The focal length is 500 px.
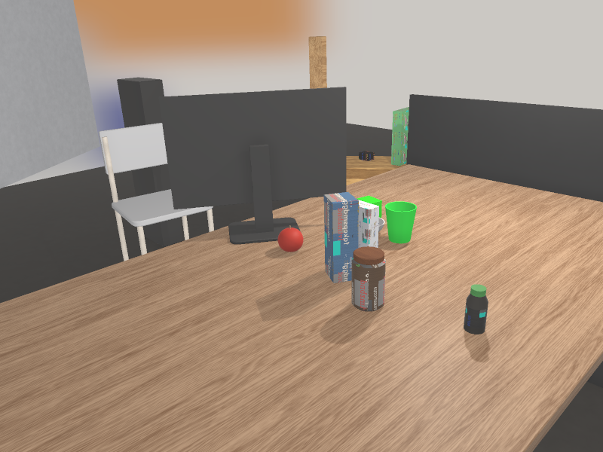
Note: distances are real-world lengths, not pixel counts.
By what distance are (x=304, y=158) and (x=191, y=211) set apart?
4.091ft

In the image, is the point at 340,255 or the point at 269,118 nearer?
the point at 340,255

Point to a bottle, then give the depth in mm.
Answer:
(475,310), 1018 mm

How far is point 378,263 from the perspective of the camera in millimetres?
1091

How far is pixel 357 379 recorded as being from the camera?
91.9 cm

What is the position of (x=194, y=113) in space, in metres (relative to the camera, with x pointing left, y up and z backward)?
(0.305, 0.319, -1.427)

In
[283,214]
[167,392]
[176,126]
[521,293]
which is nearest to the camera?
[167,392]

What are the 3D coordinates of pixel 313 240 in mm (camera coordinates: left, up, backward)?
(-37, -44, -1517)

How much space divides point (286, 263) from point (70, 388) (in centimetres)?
62.7

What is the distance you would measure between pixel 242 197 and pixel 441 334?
2.475 feet

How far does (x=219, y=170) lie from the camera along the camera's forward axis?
1.499 metres

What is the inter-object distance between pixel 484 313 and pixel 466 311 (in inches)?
1.40

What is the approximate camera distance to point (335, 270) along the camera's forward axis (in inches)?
49.18

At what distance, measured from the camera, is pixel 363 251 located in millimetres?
1117

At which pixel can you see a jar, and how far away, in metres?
(368, 279), 1.096 metres

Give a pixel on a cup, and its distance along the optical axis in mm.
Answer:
(400, 221), 1440 mm

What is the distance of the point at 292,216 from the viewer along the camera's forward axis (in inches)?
67.53

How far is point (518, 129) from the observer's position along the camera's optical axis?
1.888 metres

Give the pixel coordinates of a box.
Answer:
(340, 234)

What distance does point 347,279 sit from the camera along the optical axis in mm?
1268

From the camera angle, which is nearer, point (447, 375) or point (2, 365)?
point (447, 375)
